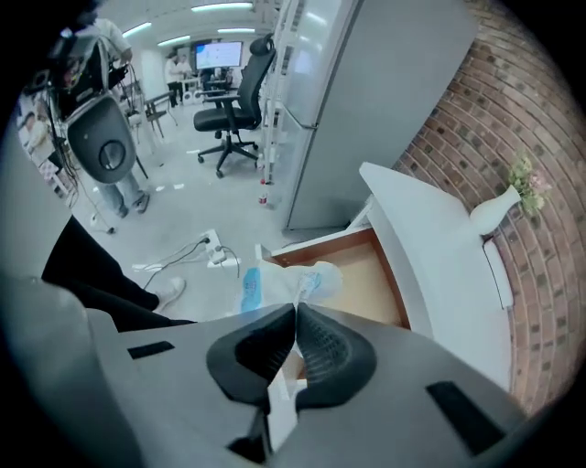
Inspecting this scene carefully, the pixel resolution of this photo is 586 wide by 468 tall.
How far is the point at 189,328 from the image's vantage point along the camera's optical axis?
2.10 inches

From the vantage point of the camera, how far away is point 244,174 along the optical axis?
138.2 centimetres

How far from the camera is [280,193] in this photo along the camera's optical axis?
0.972 meters

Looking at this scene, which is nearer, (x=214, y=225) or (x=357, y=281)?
(x=357, y=281)

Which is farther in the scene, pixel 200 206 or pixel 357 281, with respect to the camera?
pixel 200 206

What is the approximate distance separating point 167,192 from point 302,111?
4.781ft

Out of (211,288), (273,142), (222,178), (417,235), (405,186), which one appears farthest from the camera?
(222,178)

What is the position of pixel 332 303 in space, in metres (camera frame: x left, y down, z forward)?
(-0.117, 0.206, 0.372)

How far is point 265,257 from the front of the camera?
0.326 meters

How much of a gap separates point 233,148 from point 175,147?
43.95 inches

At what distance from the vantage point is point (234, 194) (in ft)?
3.992

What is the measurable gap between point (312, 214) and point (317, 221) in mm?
124

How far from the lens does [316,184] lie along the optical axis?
729 mm

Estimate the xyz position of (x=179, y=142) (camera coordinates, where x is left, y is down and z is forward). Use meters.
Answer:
(1.774, -1.430, 1.571)

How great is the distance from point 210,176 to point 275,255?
139.9 cm

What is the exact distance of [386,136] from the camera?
514 millimetres

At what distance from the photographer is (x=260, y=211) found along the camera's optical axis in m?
1.173

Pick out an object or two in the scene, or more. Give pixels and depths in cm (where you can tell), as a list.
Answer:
- wrapper [286,278]: 13.1 cm
- white vase [498,207]
- bare drawer [369,271]: 39.6 cm
